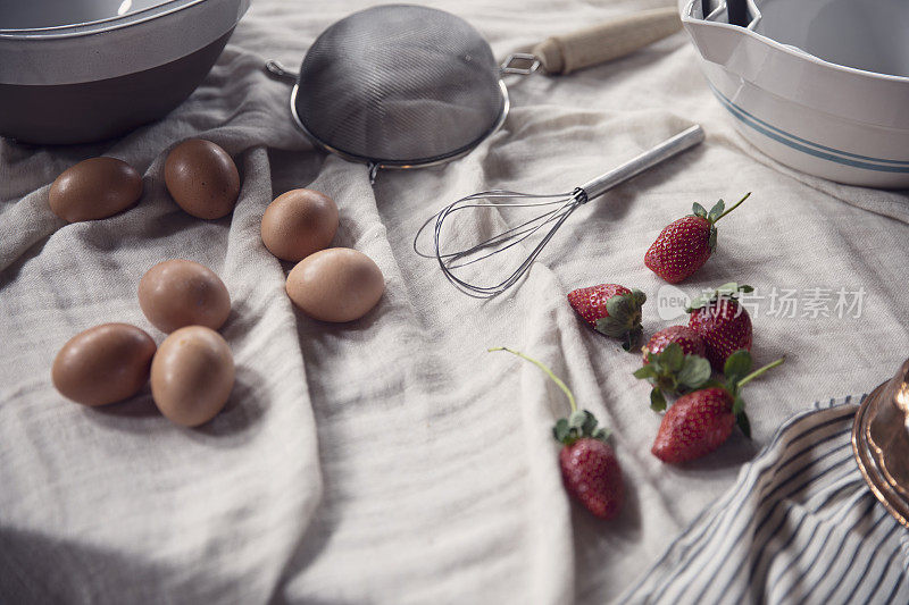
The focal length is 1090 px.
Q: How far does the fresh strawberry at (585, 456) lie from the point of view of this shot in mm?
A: In this image, the depth of the fresh strawberry at (585, 456) is roughly 537 mm.
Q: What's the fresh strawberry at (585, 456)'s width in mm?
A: The breadth of the fresh strawberry at (585, 456) is about 26 mm.
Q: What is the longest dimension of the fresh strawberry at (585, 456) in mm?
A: The estimate for the length of the fresh strawberry at (585, 456) is 93 mm.
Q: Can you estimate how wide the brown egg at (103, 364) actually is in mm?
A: The brown egg at (103, 364) is roughly 40 mm across.
